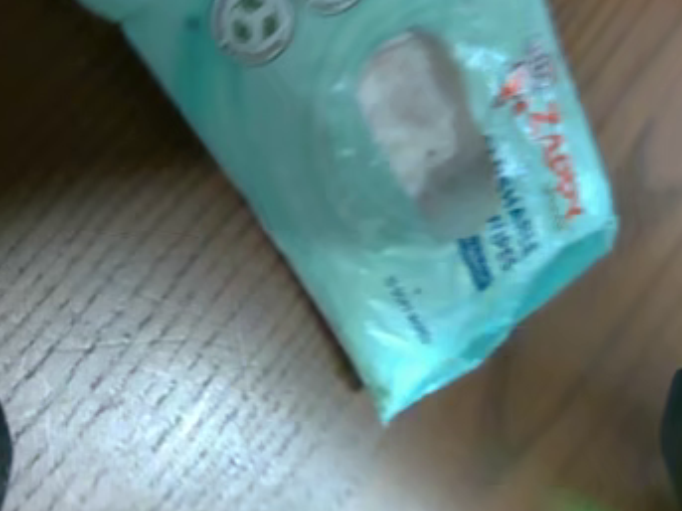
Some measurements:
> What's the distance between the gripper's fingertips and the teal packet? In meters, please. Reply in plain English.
0.057 m away.
